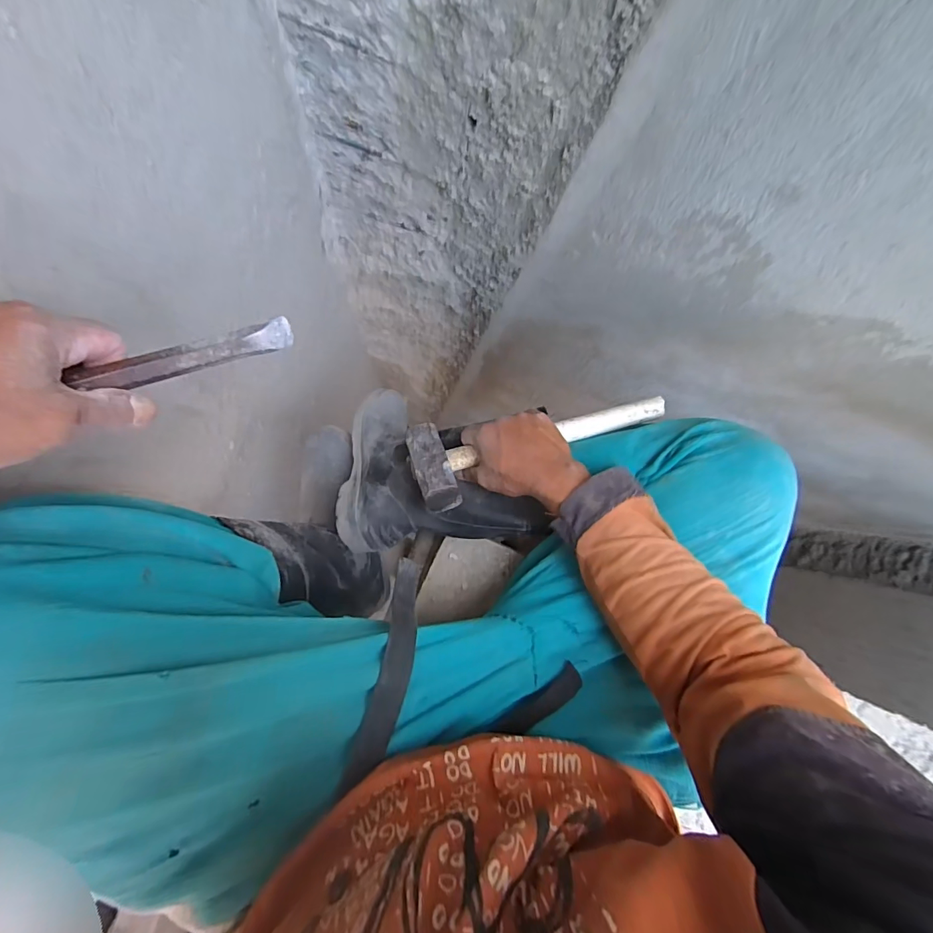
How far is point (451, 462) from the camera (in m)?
0.480
